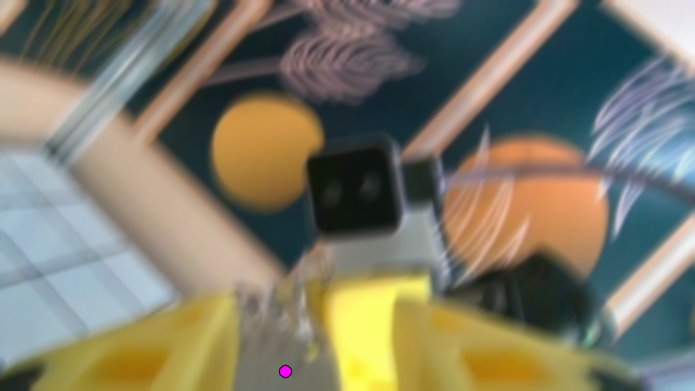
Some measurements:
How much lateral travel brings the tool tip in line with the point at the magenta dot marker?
left 0.006 metres
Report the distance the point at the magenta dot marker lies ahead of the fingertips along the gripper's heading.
roughly 0.008 metres
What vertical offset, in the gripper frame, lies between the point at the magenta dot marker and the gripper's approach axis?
down 0.026 metres
